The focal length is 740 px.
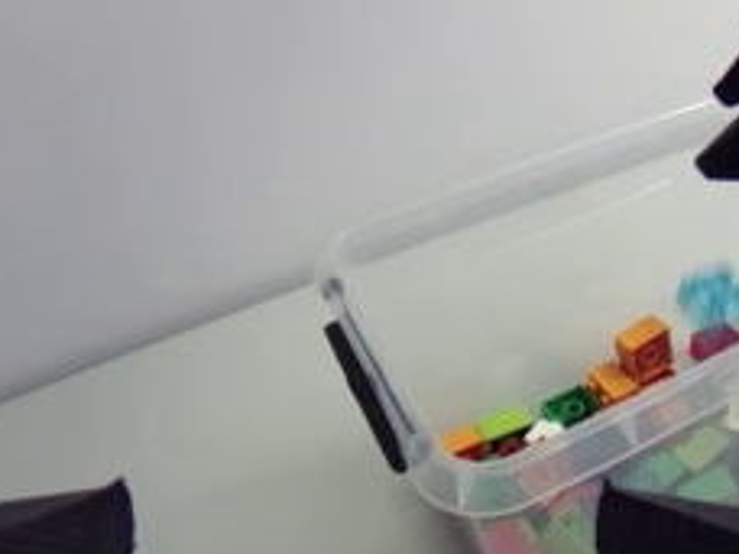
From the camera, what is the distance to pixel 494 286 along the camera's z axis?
41.2 centimetres

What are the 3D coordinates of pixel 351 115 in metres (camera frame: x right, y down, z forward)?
(-0.015, -0.139, 0.617)

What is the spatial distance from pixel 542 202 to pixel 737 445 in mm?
171

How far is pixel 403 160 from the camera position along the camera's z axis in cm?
65.2

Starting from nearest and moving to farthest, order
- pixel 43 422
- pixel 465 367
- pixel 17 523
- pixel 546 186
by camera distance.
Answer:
pixel 17 523, pixel 546 186, pixel 465 367, pixel 43 422

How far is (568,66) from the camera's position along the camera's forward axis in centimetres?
65.0

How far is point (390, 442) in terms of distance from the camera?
0.282 metres

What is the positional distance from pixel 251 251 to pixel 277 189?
0.063 metres

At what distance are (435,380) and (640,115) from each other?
42.8cm

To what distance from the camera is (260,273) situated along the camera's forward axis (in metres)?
0.668

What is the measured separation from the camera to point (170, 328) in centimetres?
66.8

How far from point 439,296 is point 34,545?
33.5 cm

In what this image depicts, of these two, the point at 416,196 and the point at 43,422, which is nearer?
the point at 43,422

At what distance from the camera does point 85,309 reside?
63.3 cm

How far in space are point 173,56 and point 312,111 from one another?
12.6 cm

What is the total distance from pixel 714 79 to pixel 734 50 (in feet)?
0.135

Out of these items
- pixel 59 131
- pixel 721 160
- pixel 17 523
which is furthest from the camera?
pixel 59 131

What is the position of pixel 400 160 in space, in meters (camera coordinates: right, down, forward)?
(0.028, -0.105, 0.651)

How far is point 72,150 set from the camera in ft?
1.834

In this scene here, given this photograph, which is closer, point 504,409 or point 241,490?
point 504,409

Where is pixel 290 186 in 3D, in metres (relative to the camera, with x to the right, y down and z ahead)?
(-0.069, -0.079, 0.634)

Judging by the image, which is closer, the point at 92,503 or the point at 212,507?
the point at 92,503

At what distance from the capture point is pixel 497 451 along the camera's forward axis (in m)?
0.429
